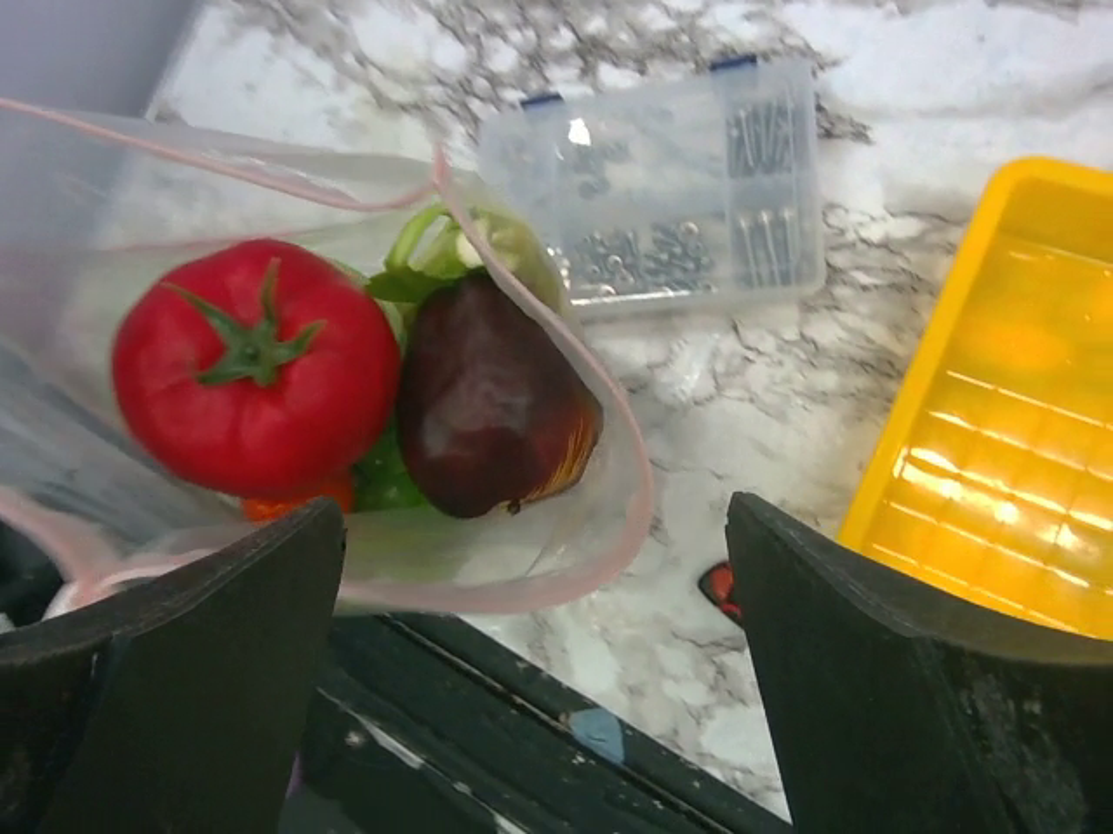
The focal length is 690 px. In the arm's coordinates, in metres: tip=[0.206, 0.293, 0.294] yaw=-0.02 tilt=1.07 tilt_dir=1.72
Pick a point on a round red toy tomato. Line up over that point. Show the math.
Round red toy tomato: pixel (256, 365)
Where the gripper would land: (690, 526)
Gap right in the image ≈ -0.081 m
Gap up in the image ≈ 0.041 m
Image right, in the arm's axes = (cos(yaw), sin(yaw)) = (cos(-0.02), sin(-0.02)) = (1.000, -0.020)
Image up, in the arm's axes = (-sin(yaw), cos(yaw)) = (0.020, 1.000)
Move = gap right × image right + gap up × image up = -0.081 × (1.000, -0.020) + 0.041 × (0.020, 1.000) = (-0.080, 0.043) m
Target = tip + move = (0.206, 0.293) + (-0.080, 0.043) = (0.126, 0.336) m
Length of the move = √((-0.080)² + 0.043²) = 0.091 m
Lined up before the move (within 0.02 m)? 0.091 ≥ 0.02, so no
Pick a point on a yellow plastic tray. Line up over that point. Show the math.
Yellow plastic tray: pixel (992, 400)
Where the gripper would land: (690, 526)
Gap right in the image ≈ 0.167 m
Gap up in the image ≈ 0.064 m
Image right, in the arm's axes = (cos(yaw), sin(yaw)) = (cos(-0.02), sin(-0.02)) = (1.000, -0.020)
Image up, in the arm's axes = (-sin(yaw), cos(yaw)) = (0.020, 1.000)
Move = gap right × image right + gap up × image up = 0.167 × (1.000, -0.020) + 0.064 × (0.020, 1.000) = (0.168, 0.061) m
Target = tip + move = (0.206, 0.293) + (0.168, 0.061) = (0.374, 0.354) m
Length of the move = √(0.168² + 0.061²) = 0.179 m
Lined up before the move (within 0.02 m)? 0.179 ≥ 0.02, so no
